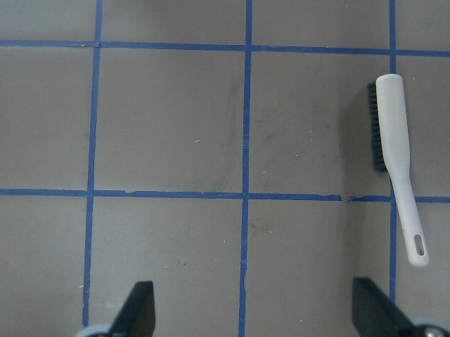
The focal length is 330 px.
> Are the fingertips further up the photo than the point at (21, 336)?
Yes.
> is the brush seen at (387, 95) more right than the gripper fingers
Yes.
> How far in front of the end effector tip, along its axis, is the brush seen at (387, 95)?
About 327 millimetres.
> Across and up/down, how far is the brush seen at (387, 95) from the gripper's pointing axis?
Right by 217 millimetres, then up by 132 millimetres.
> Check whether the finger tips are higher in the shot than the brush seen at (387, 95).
No.
